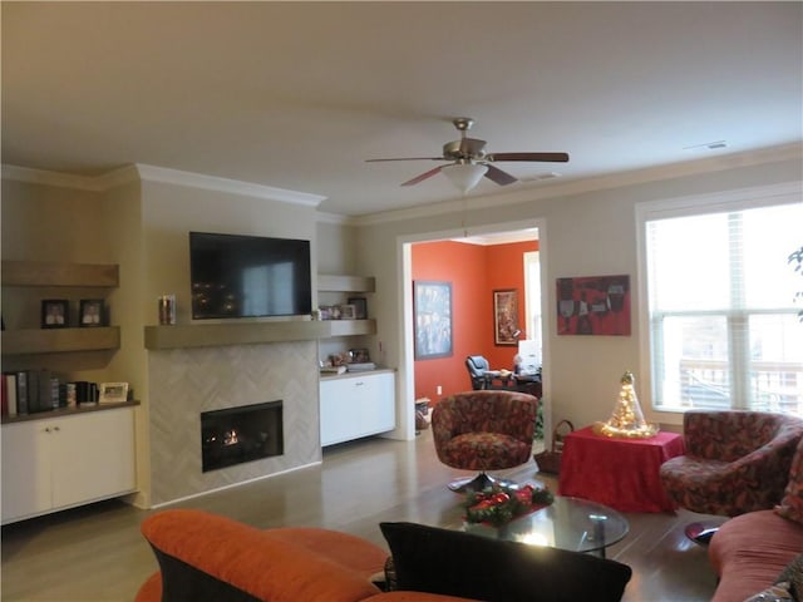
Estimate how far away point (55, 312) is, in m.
4.621
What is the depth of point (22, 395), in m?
4.219
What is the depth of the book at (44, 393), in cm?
432.8
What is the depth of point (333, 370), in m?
6.480
